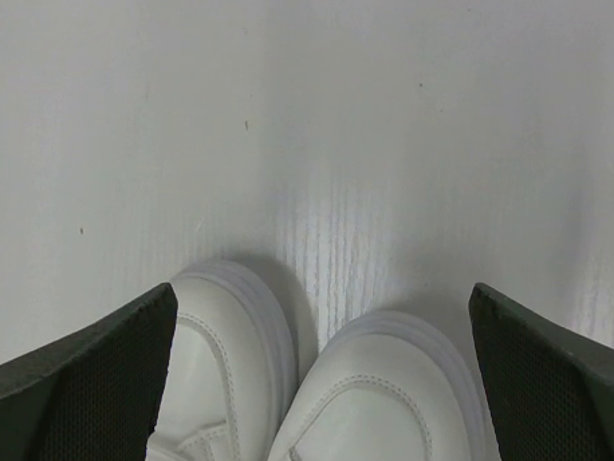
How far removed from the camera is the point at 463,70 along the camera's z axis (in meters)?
0.223

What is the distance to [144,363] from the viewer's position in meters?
0.125

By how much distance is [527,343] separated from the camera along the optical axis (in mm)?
104

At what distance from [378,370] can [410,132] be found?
10.5cm

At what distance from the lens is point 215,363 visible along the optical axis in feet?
0.717

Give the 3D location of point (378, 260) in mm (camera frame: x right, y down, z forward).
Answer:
(33, 14, 239)

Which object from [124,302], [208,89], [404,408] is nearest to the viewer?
[404,408]

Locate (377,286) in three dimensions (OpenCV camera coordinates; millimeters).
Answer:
(32, 25, 239)

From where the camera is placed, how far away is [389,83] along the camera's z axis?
9.27 inches

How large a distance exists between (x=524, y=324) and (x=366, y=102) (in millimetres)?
154

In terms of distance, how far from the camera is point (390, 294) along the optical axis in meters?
0.237

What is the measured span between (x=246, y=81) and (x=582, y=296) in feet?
0.602

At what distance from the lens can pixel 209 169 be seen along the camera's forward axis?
0.272 m

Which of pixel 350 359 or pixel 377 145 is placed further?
pixel 377 145

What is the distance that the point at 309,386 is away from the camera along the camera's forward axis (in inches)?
8.42

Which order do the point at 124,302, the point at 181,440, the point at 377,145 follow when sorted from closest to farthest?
the point at 181,440 → the point at 377,145 → the point at 124,302

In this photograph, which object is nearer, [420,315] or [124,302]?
[420,315]

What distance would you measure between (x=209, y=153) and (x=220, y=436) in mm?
137

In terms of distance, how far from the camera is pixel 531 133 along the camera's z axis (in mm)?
213

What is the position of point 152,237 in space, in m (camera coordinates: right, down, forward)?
(-0.083, 0.004, 0.286)

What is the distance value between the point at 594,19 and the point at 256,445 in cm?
22.4

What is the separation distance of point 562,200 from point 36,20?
309 mm

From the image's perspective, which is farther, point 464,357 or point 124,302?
point 124,302
